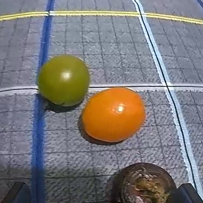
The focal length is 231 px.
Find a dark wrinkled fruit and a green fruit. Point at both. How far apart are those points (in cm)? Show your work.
Dark wrinkled fruit: at (144, 196), depth ≈ 11.5 cm
Green fruit: at (64, 80), depth ≈ 14.2 cm
Offset across the image ≈ 8.0 cm
Depth offset = 14.2 − 11.5 = 2.7 cm
Total distance = √(offset across the image² + depth offset²) = √(8.0² + 2.7²) = 8.4 cm
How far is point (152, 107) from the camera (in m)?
0.173
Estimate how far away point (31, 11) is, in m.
0.229
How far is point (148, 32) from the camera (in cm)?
22.3
